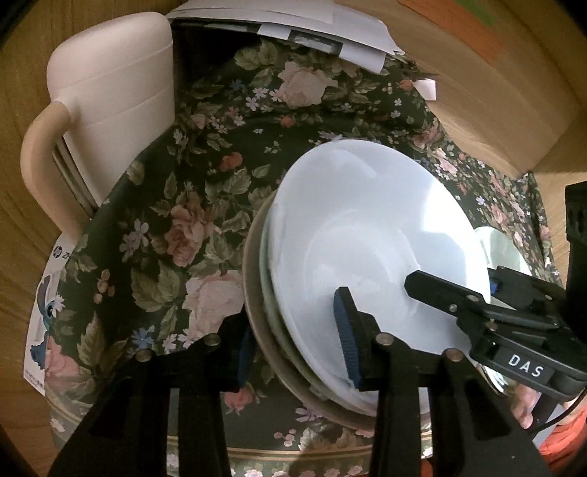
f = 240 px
(1) I'm trying to figure out if the surface at (112, 245) or the surface at (398, 229) is closer to the camera. Which?
Solution: the surface at (112, 245)
(2) I'm trying to figure out if the surface at (398, 253) or the surface at (292, 86) is closer to the camera. Which?
Solution: the surface at (398, 253)
(3) I'm trying to figure out if the surface at (431, 370) or the surface at (165, 217) is closer to the camera. Which?
Solution: the surface at (431, 370)
